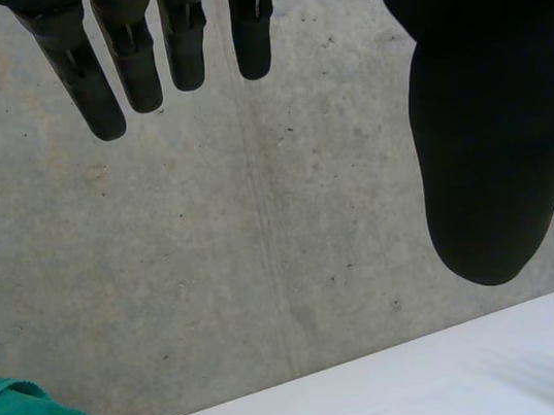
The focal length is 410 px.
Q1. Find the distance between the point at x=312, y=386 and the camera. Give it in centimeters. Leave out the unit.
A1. 65.4

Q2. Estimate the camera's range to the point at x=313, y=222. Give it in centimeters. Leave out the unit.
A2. 71.6

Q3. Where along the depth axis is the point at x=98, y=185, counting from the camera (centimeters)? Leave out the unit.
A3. 61.4

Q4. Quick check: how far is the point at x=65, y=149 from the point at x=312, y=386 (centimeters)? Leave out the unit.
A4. 53.9

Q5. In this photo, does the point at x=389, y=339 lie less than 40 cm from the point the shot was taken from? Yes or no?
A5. no

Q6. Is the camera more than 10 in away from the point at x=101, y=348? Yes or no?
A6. yes

